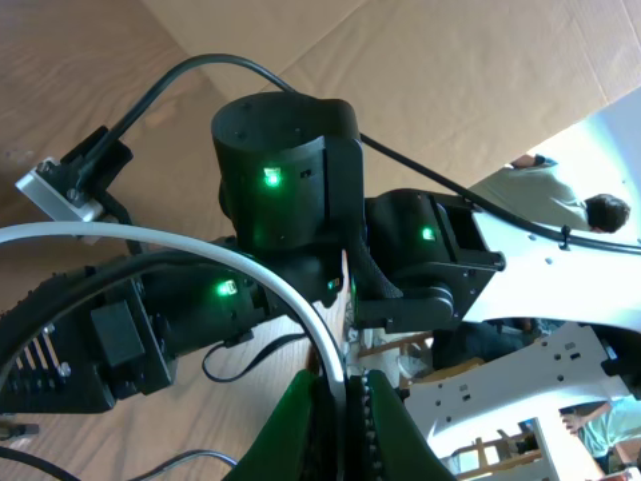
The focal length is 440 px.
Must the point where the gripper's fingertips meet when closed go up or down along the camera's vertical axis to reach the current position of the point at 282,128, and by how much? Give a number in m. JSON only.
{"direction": "up", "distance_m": 0.082}

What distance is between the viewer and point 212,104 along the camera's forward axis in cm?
81.1

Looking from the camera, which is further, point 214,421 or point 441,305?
point 214,421

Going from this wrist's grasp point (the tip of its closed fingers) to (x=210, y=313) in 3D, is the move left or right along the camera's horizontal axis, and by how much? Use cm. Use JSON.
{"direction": "left", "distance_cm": 5.9}

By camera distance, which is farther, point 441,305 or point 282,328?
point 282,328

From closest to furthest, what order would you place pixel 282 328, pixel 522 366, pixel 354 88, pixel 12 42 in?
pixel 522 366 < pixel 12 42 < pixel 282 328 < pixel 354 88

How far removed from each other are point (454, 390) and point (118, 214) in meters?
0.334

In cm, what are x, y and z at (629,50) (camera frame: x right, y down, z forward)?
(54.8, -33.8, 73.6)

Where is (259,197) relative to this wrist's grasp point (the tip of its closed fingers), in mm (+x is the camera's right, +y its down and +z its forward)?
(-30, -53, 94)

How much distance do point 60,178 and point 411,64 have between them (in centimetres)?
70.7

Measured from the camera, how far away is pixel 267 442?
64 mm

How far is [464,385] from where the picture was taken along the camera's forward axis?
0.410 metres

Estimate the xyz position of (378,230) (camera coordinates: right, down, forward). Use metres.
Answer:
(0.033, -0.006, 0.247)

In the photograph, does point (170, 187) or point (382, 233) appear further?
point (170, 187)

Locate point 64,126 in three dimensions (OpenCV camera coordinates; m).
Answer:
(-0.286, -0.128, 0.497)

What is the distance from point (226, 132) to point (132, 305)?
90 millimetres

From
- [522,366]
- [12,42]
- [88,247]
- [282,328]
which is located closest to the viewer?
[522,366]

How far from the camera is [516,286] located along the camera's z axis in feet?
0.792

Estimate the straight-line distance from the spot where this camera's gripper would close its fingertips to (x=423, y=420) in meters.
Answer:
0.363

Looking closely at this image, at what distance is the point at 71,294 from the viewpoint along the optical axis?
0.626ft

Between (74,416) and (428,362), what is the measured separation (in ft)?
6.815

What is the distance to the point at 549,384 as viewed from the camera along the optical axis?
0.362 m

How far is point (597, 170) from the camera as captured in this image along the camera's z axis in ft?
11.494

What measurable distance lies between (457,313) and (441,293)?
2.6 cm

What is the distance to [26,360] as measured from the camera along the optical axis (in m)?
0.205

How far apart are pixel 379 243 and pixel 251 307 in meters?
0.078

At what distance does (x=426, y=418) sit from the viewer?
41.5cm
